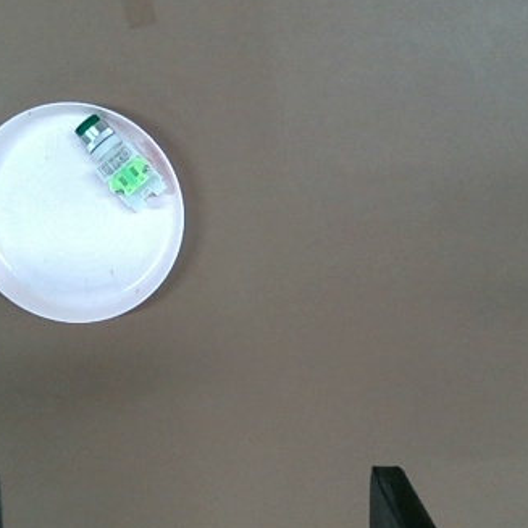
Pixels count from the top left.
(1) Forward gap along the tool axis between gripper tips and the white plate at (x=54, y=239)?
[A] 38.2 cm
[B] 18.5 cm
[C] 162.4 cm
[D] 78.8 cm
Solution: [A] 38.2 cm
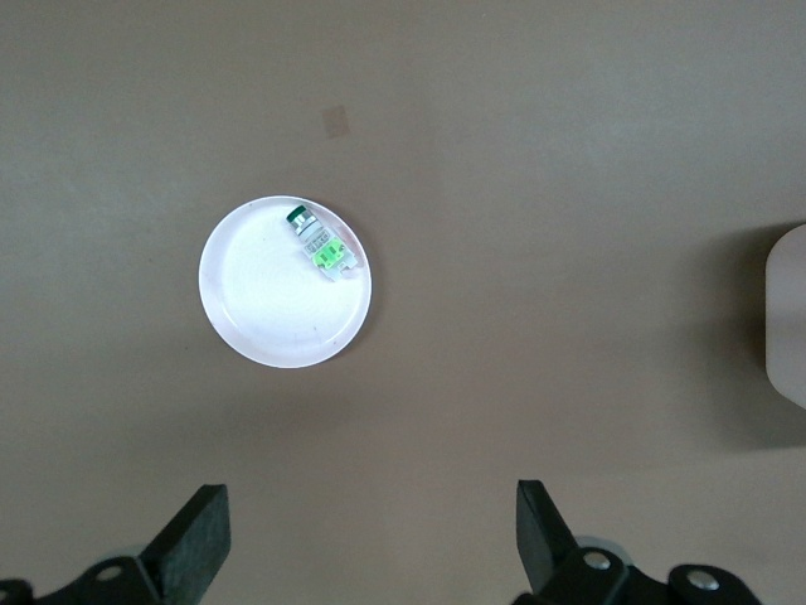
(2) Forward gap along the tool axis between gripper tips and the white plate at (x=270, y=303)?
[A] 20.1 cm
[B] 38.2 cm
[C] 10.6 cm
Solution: [B] 38.2 cm
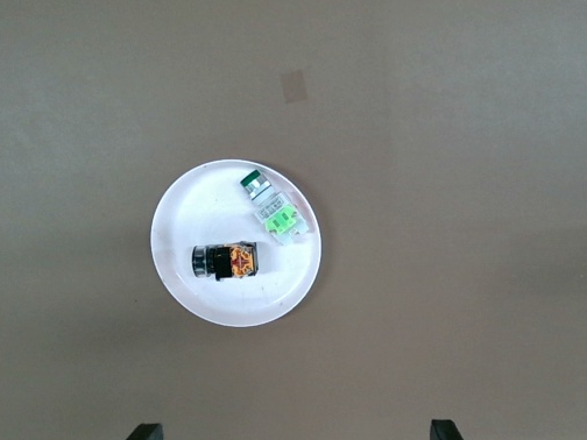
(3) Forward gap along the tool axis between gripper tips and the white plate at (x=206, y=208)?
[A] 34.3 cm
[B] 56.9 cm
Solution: [A] 34.3 cm
